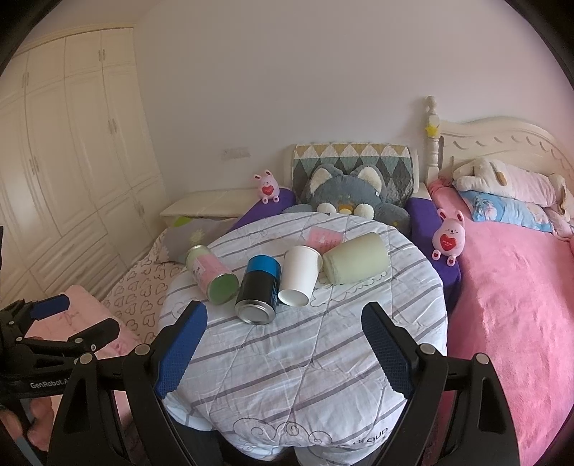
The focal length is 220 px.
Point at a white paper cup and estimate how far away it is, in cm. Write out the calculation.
Location: (300, 276)
Edges: (292, 306), (306, 246)
Span in pixels = sqrt((306 - 292)^2 + (306 - 246)^2) = 62 px
Physical span: about 10.6 cm
Depth = focal length * physical span / span in pixels = 220 * 10.6 / 62 = 37.6 cm
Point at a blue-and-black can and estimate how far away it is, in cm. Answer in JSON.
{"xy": [259, 288], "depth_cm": 33.9}
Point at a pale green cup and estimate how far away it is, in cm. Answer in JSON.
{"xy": [354, 264], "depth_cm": 36.2}
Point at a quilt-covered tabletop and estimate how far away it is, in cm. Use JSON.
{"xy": [323, 376], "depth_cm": 25.3}
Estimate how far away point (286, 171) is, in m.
1.243
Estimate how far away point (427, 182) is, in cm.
104.8
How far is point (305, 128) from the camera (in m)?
1.238
